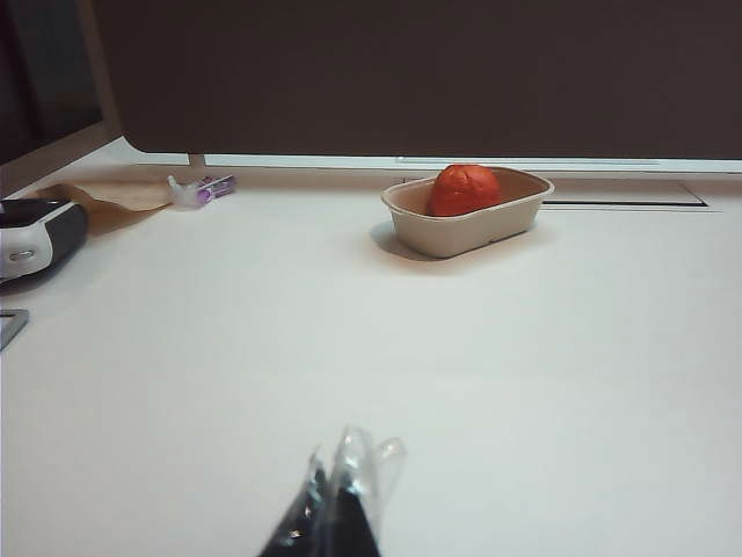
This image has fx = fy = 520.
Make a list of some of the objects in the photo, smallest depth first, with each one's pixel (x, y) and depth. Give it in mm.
gray metal object: [13, 319]; 418 mm
black and white device: [35, 234]; 463 mm
orange round fruit: [458, 189]; 538 mm
crumpled plastic wrapper: [109, 205]; 583 mm
beige oval bowl: [524, 193]; 602 mm
brown paper: [130, 195]; 685 mm

